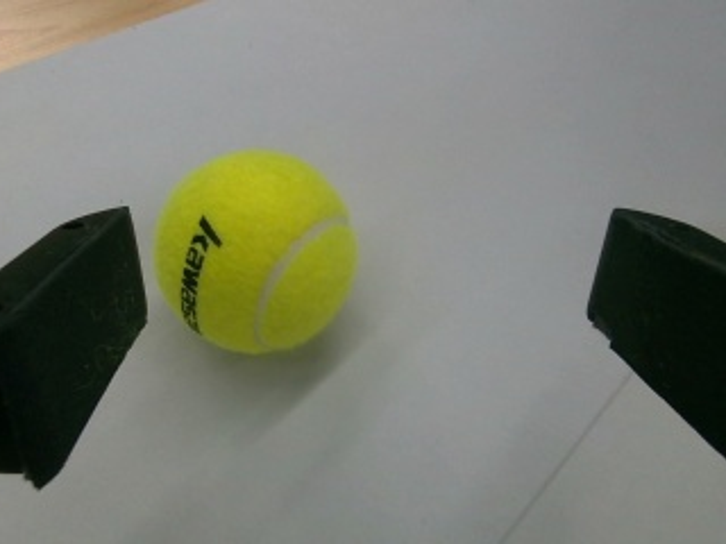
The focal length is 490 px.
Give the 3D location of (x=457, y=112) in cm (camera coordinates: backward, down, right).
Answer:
(-27.1, -8.7, 5.1)

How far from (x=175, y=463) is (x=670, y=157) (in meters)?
0.29

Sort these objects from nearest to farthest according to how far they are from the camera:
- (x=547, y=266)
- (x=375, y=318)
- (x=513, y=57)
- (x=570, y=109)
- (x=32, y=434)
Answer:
(x=32, y=434) < (x=375, y=318) < (x=547, y=266) < (x=570, y=109) < (x=513, y=57)

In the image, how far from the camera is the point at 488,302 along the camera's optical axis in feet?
0.68

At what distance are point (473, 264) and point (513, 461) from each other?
82mm

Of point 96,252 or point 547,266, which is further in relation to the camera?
point 547,266

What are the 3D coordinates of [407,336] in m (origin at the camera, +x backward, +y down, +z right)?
(-0.192, 0.025, 0.017)

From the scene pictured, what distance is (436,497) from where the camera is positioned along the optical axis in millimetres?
162

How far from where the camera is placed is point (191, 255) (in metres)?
0.13

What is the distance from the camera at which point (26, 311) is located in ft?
0.20

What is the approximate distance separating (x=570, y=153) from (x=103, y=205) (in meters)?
0.23

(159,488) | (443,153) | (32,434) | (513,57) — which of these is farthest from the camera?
(513,57)

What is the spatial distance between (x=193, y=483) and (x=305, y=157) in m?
0.15

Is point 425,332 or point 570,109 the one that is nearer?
point 425,332

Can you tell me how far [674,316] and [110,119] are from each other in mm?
241

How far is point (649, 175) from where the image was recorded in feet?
0.88

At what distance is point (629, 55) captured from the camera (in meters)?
0.33

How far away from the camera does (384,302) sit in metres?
0.20

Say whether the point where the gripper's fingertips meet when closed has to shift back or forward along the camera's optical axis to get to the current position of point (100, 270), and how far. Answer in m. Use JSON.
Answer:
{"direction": "back", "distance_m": 0.030}

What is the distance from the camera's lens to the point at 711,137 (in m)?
0.30

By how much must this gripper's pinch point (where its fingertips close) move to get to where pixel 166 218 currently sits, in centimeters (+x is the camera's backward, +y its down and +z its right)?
(-3.3, -1.1, -5.6)

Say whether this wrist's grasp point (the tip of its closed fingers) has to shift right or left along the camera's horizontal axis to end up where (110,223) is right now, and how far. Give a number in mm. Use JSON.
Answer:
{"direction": "left", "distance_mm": 42}

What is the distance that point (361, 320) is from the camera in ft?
0.63

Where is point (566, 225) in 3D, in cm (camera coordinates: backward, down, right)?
(-23.8, -2.2, 9.6)

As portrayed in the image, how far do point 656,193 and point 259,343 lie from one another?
0.735ft

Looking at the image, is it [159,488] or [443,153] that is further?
[443,153]

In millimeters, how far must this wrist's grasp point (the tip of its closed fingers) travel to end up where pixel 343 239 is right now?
43
